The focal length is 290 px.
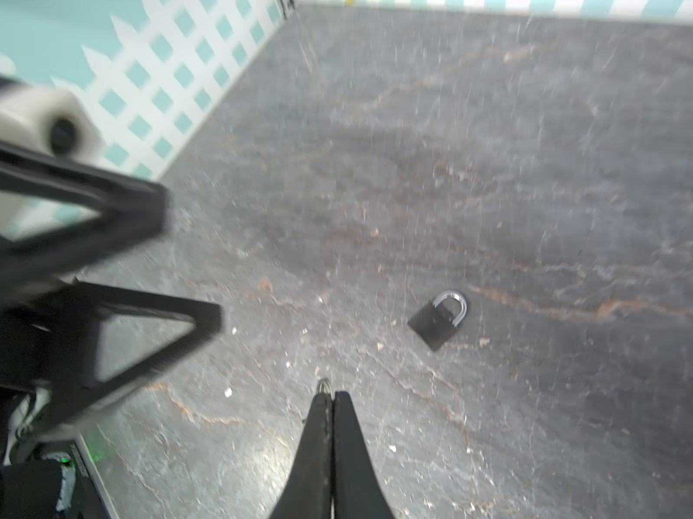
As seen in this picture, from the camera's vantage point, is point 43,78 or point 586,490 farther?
point 43,78

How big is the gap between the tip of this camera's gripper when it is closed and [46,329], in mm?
141

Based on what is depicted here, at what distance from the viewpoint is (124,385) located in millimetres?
127

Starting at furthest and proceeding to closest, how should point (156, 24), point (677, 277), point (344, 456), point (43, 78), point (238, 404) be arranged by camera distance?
1. point (156, 24)
2. point (43, 78)
3. point (238, 404)
4. point (677, 277)
5. point (344, 456)

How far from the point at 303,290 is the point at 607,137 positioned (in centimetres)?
33.1

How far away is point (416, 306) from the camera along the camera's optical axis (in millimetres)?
282

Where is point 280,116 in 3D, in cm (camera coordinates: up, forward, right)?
(20.9, 44.0, -10.4)

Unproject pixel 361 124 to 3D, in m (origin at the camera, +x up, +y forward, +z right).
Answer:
(0.170, 0.385, 0.018)

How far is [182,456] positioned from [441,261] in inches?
12.60

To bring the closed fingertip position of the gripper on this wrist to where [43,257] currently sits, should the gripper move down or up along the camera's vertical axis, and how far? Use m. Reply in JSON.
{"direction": "up", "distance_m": 0.047}

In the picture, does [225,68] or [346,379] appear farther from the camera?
[225,68]

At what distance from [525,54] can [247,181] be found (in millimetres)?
382

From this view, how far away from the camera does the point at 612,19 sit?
0.33 meters

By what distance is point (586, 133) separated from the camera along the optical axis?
294 millimetres

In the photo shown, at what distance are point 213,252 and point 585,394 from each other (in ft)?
1.31

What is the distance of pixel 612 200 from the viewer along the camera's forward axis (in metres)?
0.27

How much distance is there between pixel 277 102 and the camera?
45.5 centimetres

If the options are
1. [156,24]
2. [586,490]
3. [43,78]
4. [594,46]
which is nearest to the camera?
[586,490]

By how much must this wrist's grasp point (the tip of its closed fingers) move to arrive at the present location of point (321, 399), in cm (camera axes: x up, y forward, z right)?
(0.7, -0.7, -0.2)

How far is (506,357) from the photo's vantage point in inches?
9.78

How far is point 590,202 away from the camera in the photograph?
0.892 feet

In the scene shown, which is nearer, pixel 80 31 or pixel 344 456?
pixel 344 456

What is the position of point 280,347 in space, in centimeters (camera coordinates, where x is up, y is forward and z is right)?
(-8.6, 30.6, -7.0)

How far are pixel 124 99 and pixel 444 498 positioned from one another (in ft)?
2.13

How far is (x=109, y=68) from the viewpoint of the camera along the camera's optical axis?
0.43m

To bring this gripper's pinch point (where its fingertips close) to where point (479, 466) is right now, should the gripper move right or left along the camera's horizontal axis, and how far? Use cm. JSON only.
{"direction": "right", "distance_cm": 10.5}

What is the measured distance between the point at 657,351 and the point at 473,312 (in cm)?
12.1
